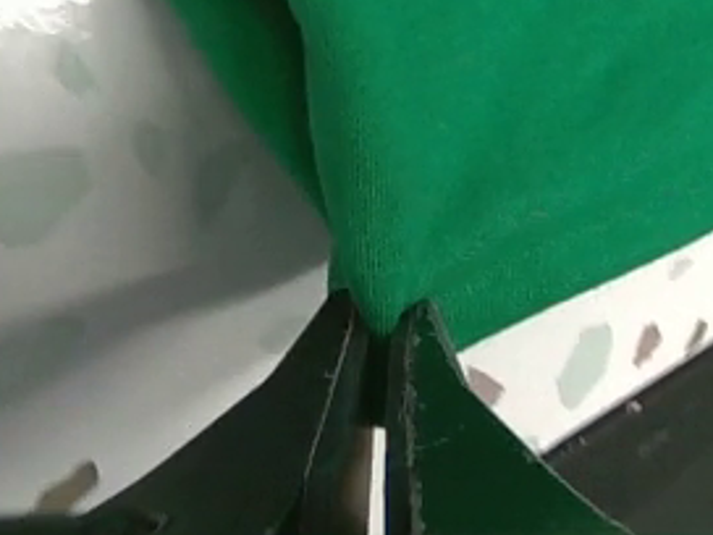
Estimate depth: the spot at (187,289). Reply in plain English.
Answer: Along the camera's viewing axis, the spot at (187,289) is 166 mm out.
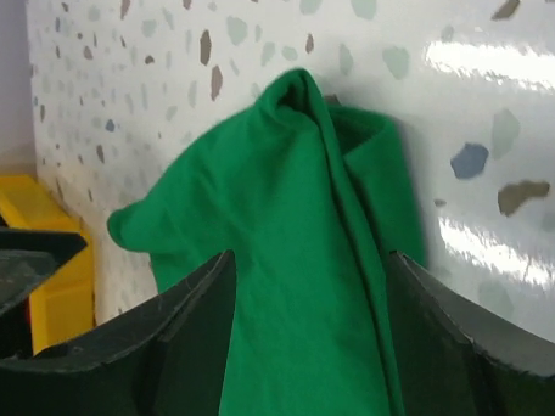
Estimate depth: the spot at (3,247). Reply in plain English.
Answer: Along the camera's viewing axis, the spot at (3,247) is 341 mm out.
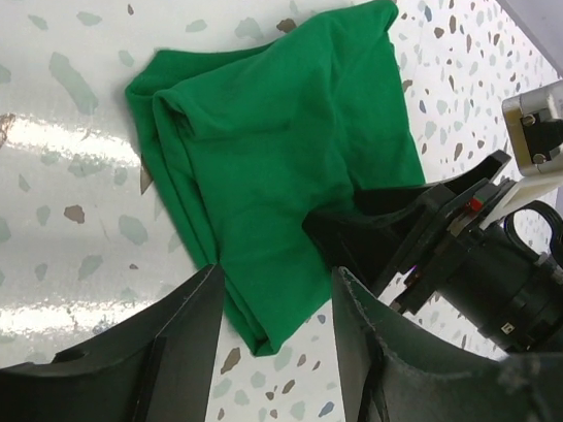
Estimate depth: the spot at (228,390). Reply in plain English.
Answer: Along the camera's viewing axis, the spot at (228,390) is 289 mm out.
